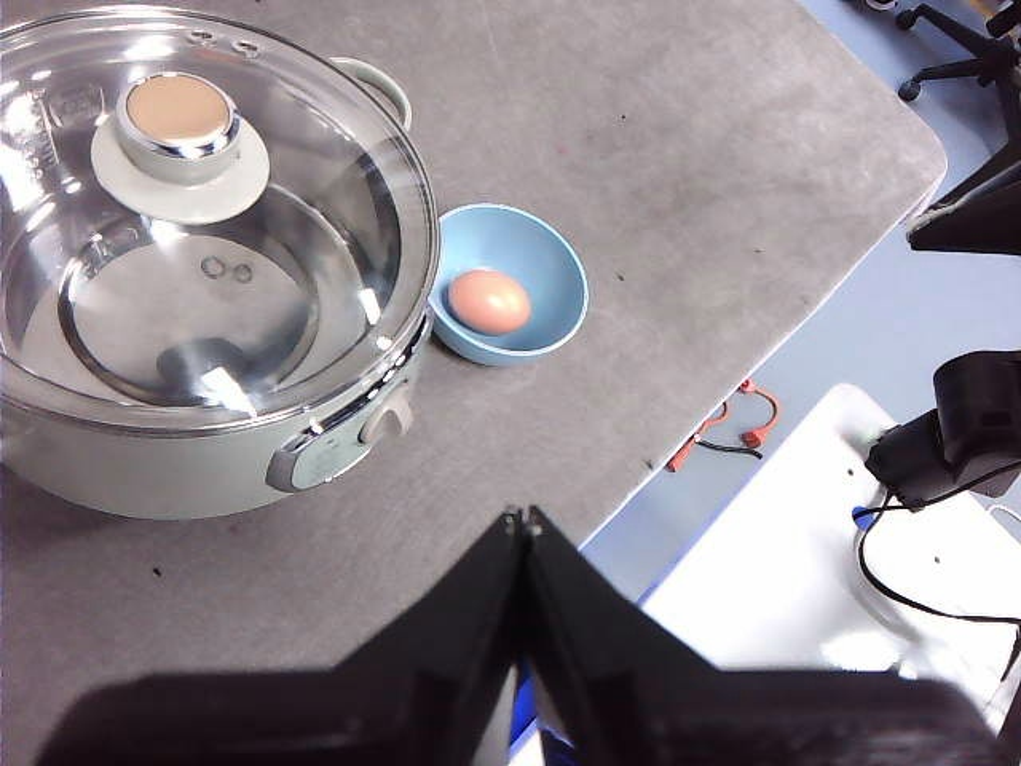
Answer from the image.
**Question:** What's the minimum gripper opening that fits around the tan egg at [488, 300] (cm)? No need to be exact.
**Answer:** 6

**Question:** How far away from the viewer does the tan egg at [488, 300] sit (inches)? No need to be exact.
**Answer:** 20

